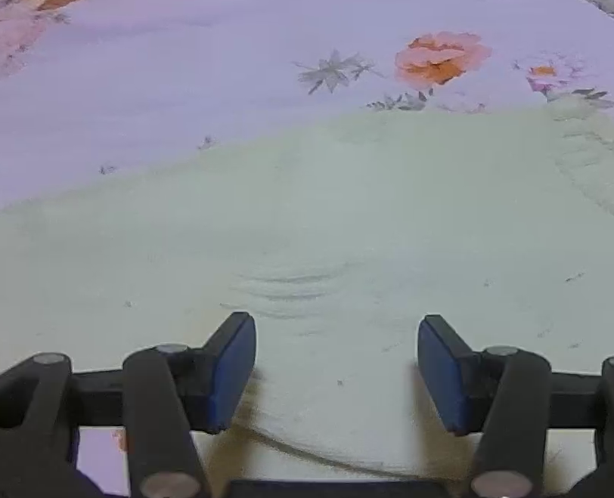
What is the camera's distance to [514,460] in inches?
2.51

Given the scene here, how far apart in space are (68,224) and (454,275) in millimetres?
197

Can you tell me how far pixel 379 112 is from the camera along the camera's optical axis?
0.939ft

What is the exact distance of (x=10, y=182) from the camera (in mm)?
321

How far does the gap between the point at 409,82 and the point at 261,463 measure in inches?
8.56

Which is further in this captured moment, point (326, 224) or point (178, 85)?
point (178, 85)

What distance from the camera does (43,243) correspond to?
0.903ft

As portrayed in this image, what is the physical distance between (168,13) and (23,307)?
29.7cm

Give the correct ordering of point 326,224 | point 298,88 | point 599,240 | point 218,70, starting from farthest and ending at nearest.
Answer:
point 218,70 → point 298,88 → point 326,224 → point 599,240

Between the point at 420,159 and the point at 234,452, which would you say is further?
the point at 420,159

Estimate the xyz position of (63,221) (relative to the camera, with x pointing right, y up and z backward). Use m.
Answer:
(-0.130, 0.013, -0.283)

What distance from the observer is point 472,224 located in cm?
22.3

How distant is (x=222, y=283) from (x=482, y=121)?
0.147 metres

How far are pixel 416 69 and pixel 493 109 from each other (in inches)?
2.37

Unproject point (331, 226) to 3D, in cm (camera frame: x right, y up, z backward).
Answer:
(1.0, 1.0, -24.0)

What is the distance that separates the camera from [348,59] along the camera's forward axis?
329 millimetres

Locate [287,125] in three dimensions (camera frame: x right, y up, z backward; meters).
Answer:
(-0.011, 0.065, -0.296)

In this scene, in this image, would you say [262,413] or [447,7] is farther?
[447,7]

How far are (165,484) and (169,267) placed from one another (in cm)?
19.1

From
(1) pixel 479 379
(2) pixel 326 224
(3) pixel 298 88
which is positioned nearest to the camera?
(1) pixel 479 379

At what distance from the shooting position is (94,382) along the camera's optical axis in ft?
0.304

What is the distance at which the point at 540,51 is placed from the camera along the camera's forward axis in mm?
293

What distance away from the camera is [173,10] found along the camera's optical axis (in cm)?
44.3
